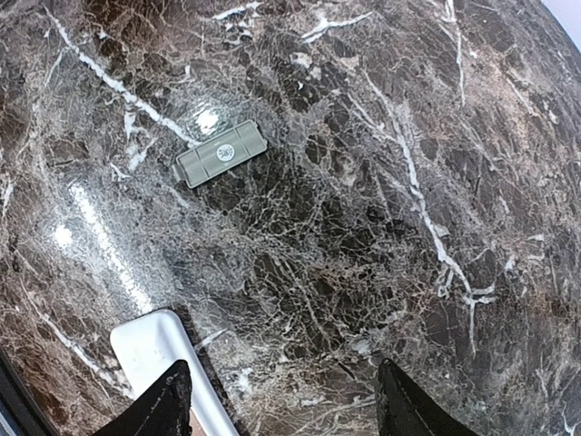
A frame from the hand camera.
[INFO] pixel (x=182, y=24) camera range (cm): 20.2
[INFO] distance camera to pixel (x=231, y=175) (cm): 19.3
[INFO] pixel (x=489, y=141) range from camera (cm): 20.7
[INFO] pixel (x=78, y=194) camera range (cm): 18.5
